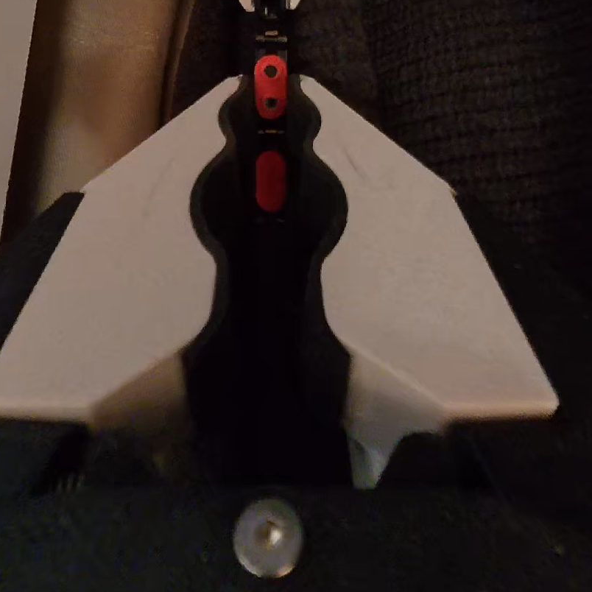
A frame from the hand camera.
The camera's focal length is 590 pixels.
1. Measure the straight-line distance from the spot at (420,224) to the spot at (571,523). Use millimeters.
41 mm
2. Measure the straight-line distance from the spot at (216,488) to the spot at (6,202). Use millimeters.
90 mm
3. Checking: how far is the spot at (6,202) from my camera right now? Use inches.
6 in
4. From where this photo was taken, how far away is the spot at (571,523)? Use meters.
0.06 m
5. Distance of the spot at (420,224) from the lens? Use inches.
4 in
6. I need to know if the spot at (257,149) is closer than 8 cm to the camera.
no
